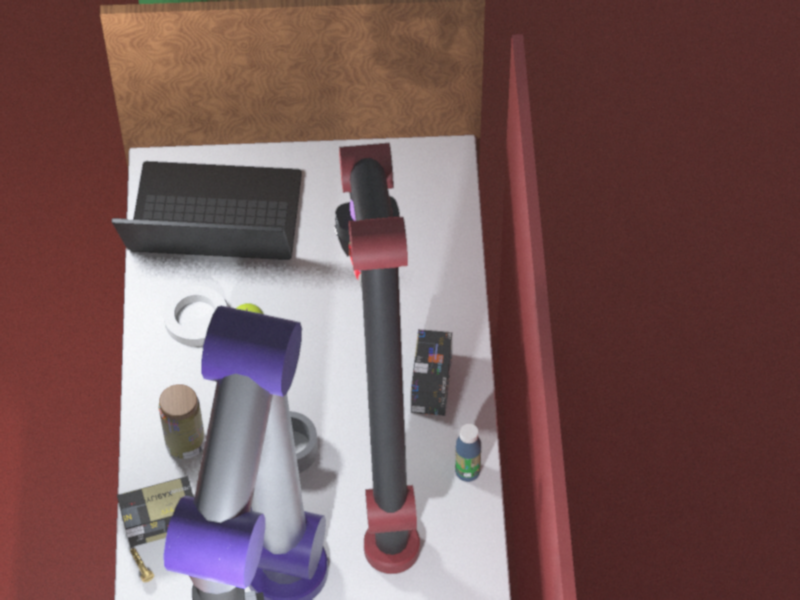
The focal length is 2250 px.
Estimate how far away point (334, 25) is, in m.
3.992
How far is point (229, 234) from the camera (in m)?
3.964
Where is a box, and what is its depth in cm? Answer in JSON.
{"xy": [431, 372], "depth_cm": 388.7}
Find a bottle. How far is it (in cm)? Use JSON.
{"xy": [468, 454], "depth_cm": 377.2}
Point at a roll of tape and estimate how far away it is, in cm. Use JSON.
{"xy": [183, 300], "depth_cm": 404.4}
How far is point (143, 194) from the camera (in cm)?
418.3
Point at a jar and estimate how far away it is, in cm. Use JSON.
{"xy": [181, 421], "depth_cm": 377.5}
